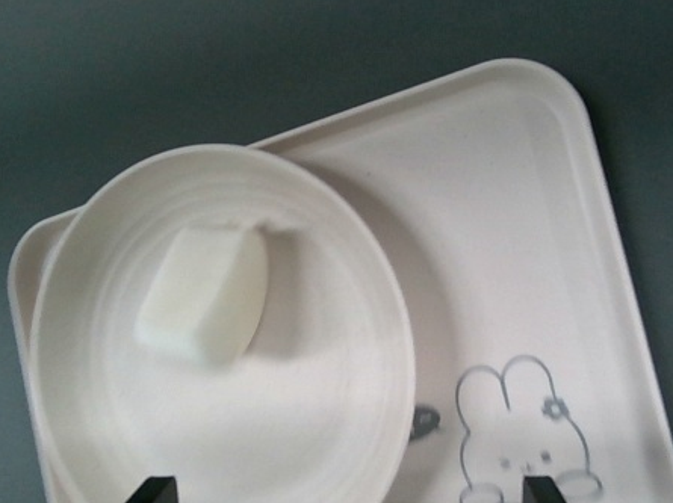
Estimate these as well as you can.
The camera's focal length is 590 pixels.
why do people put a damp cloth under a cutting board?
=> it stops the board from sliding around while you chop.
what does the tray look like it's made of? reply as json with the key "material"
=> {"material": "plastic"}
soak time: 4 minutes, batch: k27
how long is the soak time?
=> 4 minutes
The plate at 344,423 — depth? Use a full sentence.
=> Looking through the camera, the plate at 344,423 is about 25.8 centimeters away.
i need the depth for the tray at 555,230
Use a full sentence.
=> From the look of it, the tray at 555,230 is 23.5 centimeters from the camera.
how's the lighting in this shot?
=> a bit dim
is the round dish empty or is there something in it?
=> something's in it
